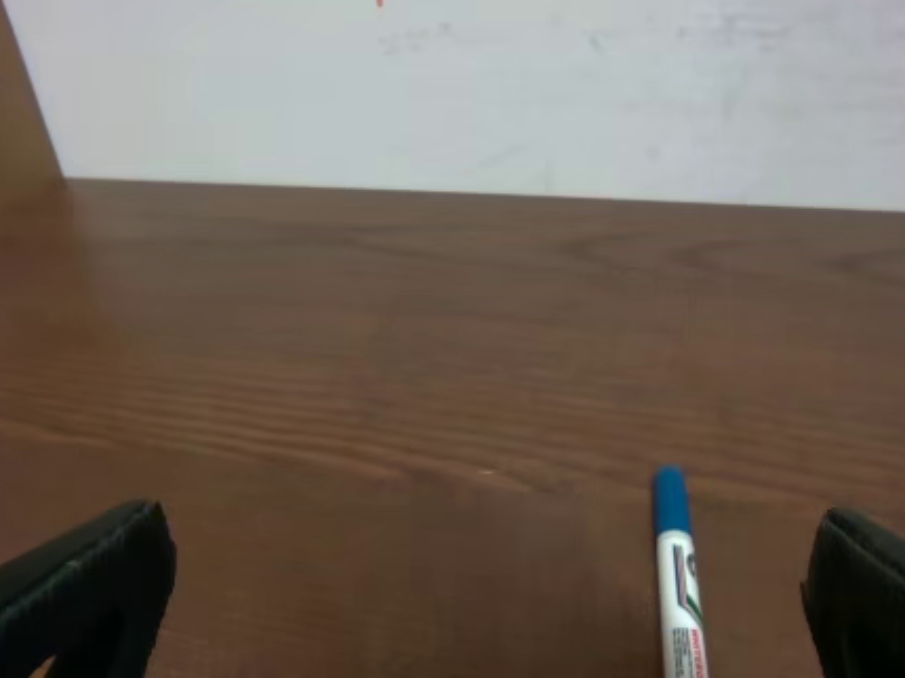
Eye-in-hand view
Operator: how much do i slide the jaws over and up or down so they're lined up on the blue-capped marker @ (680, 603)
Robot: Right: 7 cm / down: 14 cm.
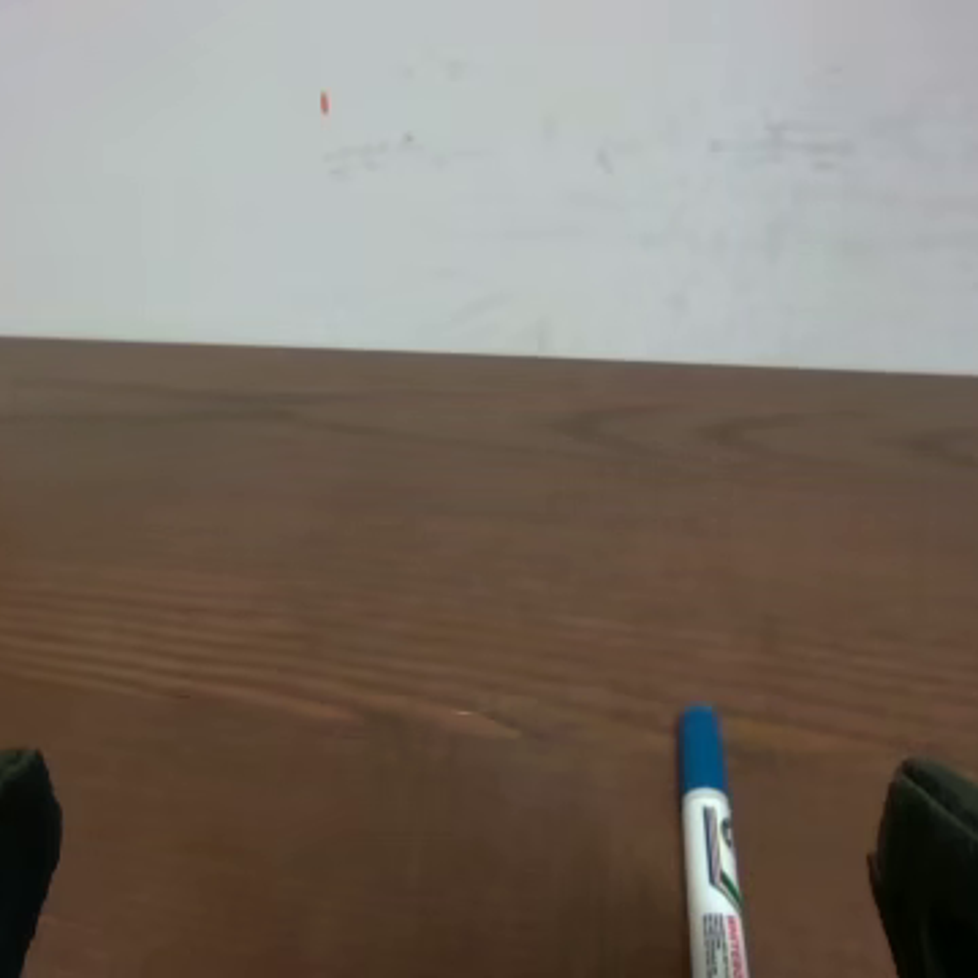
Operator: how much do i slide the jaws over and up or down so they're lined up on the blue-capped marker @ (713, 878)
Robot: Right: 7 cm / down: 14 cm.
